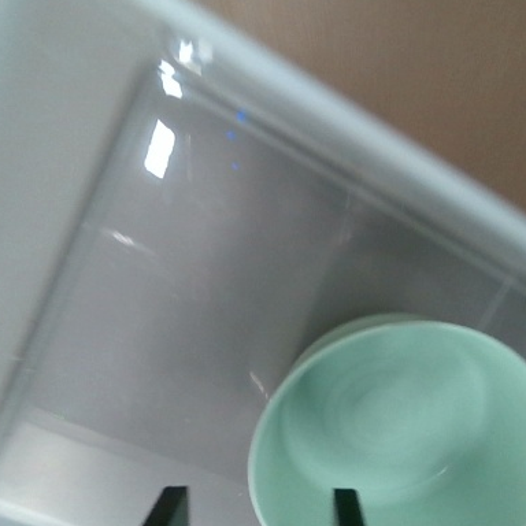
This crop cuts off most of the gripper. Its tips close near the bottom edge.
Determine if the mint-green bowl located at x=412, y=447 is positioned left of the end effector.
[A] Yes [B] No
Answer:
B
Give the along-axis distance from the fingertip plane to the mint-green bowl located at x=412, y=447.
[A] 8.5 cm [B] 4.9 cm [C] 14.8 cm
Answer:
A
